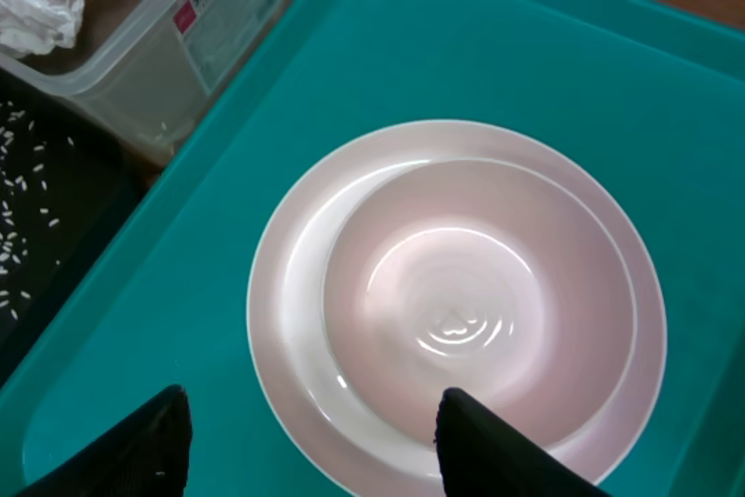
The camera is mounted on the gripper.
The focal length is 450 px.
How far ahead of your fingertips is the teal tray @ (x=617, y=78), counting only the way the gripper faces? 19.8 cm forward.
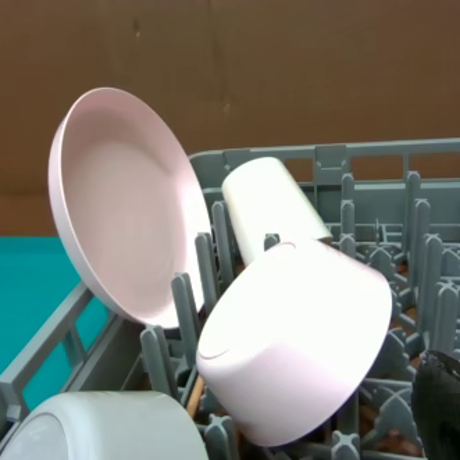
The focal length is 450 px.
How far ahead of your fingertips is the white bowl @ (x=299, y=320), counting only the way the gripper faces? 9.6 cm forward.
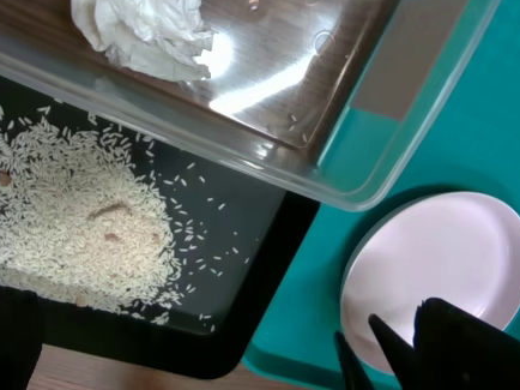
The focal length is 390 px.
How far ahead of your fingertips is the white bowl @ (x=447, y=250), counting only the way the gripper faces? 21.9 cm forward.
